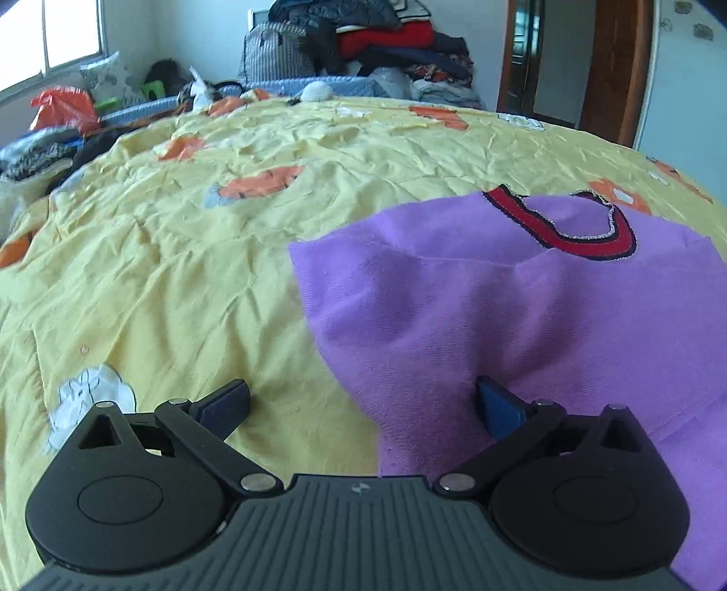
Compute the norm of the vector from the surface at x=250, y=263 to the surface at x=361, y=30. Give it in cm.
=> Looks like 181.7 cm.
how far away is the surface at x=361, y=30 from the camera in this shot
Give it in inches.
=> Approximately 53.0 in.
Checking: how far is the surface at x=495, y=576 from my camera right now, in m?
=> Roughly 0.036 m from the viewpoint.
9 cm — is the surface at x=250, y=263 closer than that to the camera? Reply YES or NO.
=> NO.
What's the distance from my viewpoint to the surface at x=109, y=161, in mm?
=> Estimated at 344 mm.
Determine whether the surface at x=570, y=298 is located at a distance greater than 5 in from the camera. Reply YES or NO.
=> YES.
